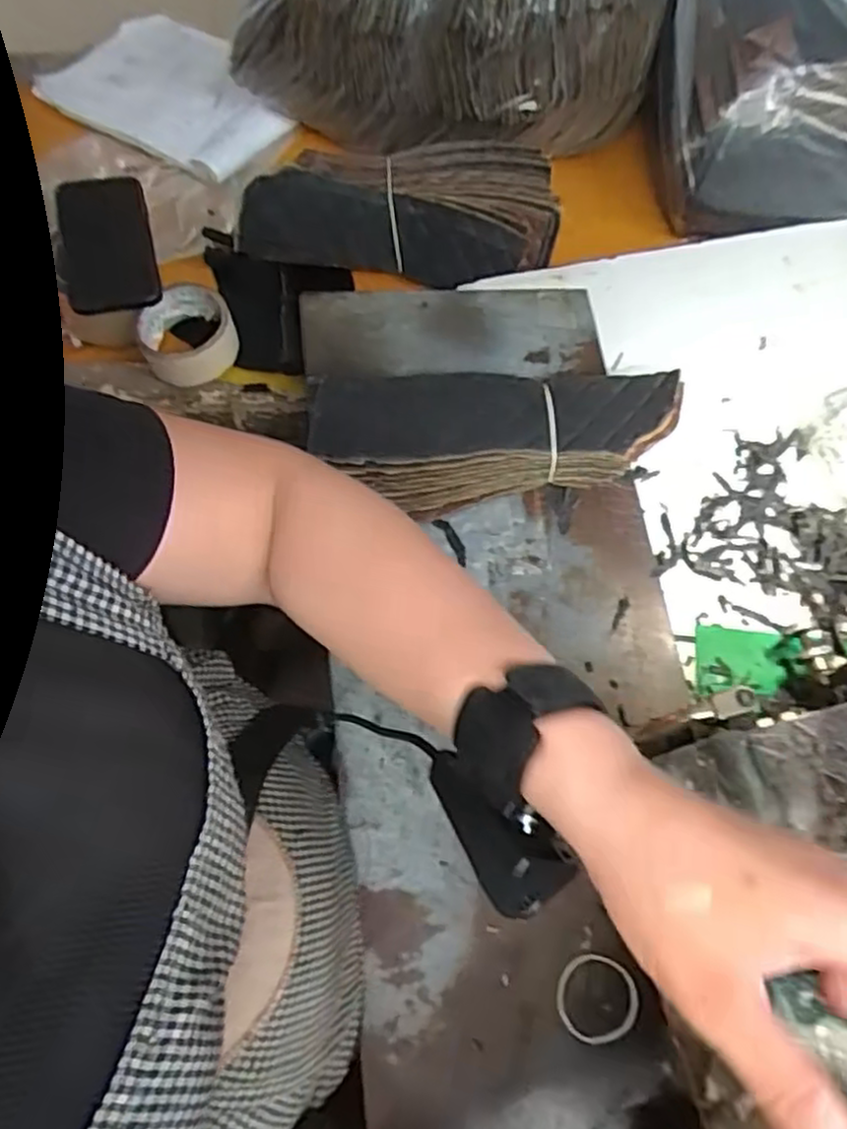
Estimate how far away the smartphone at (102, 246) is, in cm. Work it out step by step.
Opposite edges: (108, 178), (108, 313)
Real size parallel to the image plane ≈ 12.0 cm
Size in the image = 313 - 178 = 135 px
Focal length ≈ 740 px
Depth = focal length * real size / size in the image = 740 * 12.0 / 135 = 65.8 cm
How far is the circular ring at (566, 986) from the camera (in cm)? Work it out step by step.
Opposite edges: (597, 953), (597, 1046)
Real size parallel to the image plane ≈ 5.7 cm
Size in the image = 1046 - 953 = 93 px
Depth = focal length * real size / size in the image = 740 * 5.7 / 93 = 45.4 cm
